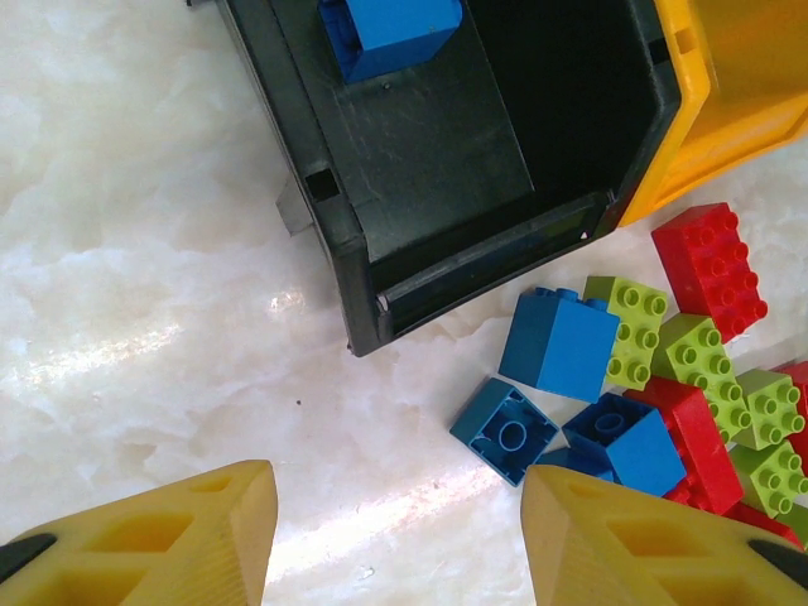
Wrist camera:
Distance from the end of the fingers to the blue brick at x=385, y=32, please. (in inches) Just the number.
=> 6
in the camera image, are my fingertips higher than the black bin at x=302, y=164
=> no
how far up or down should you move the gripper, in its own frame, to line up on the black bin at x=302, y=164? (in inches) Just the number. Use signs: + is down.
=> -2
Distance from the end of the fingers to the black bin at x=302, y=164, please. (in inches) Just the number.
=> 3
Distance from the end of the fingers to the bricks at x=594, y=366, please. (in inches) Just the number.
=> 6
